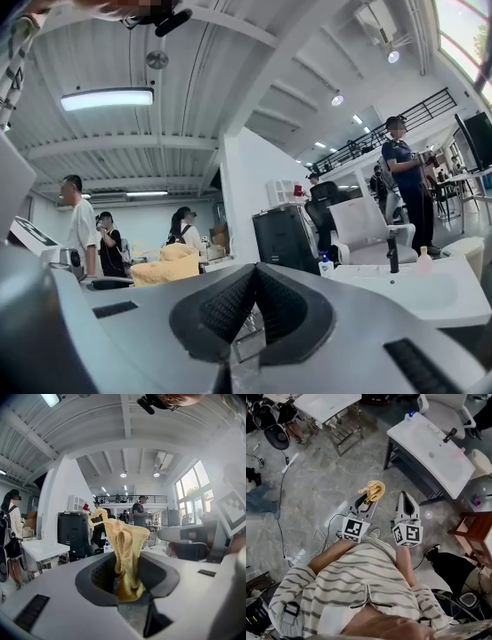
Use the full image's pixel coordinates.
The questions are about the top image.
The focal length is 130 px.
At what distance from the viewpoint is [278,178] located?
3.500 meters

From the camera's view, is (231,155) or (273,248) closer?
(273,248)

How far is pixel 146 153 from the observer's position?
2.341 meters

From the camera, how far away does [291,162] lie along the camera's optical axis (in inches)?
156.49

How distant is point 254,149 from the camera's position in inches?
135.08

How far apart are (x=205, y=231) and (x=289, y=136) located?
21.014 feet

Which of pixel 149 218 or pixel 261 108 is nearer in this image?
pixel 149 218

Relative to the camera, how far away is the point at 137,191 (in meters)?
3.372

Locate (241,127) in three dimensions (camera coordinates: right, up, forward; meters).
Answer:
(-0.077, 1.069, 1.918)

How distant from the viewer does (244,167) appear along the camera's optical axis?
3068 millimetres

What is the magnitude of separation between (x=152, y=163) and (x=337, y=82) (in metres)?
7.260

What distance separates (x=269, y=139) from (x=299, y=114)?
6.644 feet

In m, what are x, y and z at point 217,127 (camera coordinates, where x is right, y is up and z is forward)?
(-0.503, 1.200, 2.175)

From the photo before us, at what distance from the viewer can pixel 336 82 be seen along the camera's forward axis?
12.718ft

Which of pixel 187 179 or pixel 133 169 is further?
pixel 187 179

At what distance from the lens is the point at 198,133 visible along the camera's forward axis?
2.217 meters

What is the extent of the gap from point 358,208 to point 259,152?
2.864 m

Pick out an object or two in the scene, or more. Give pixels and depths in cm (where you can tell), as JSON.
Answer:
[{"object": "pink bottle", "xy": [424, 256]}, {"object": "blue-pump dispenser", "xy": [326, 264], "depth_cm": 57.2}]
